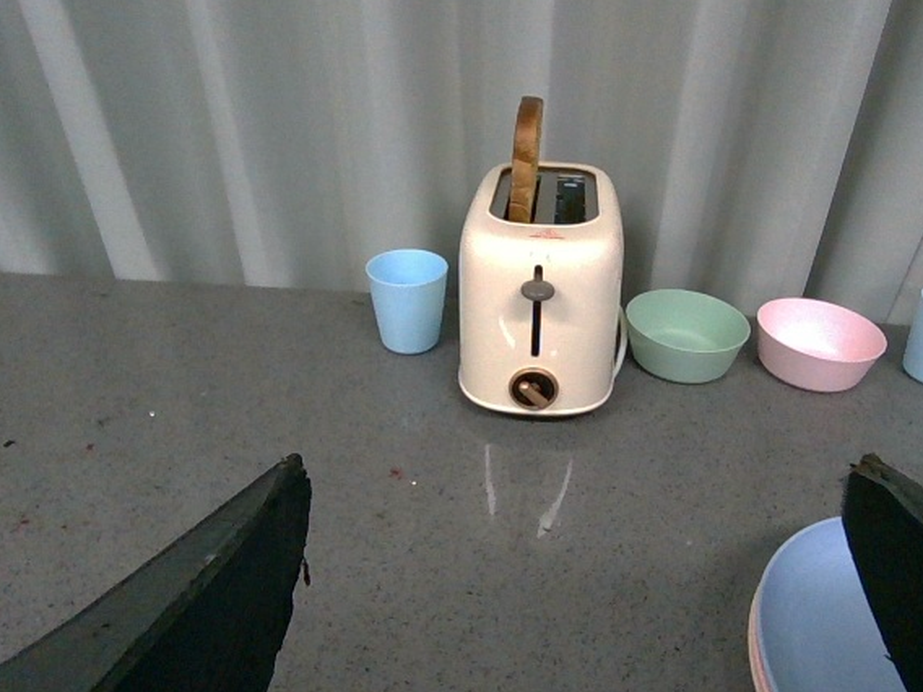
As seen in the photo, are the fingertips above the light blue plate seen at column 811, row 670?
yes
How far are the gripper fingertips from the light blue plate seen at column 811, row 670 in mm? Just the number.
344
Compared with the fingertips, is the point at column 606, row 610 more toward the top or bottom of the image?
bottom
